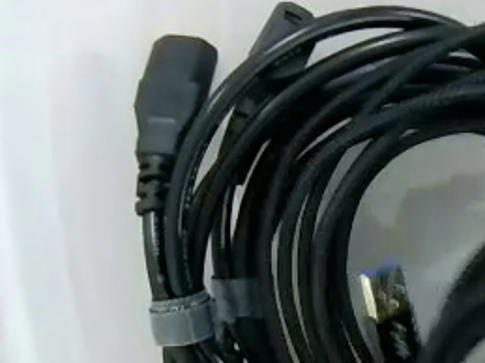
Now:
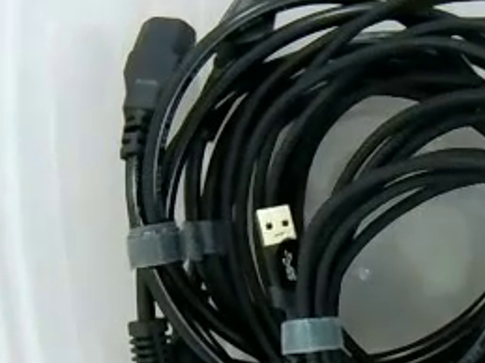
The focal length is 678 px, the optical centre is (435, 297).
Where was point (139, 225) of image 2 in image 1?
[164, 298]
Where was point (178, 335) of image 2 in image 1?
out of view
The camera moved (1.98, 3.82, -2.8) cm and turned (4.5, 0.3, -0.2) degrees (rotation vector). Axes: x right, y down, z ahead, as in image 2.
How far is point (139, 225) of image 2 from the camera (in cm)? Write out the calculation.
Match in image 1: (164, 298)
Lens distortion: too large to triangulate
Estimated depth ≈ 21.4 cm
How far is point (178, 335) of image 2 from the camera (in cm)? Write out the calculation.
Match in image 1: out of view, so can't triangulate
Estimated depth ≈ 22.2 cm
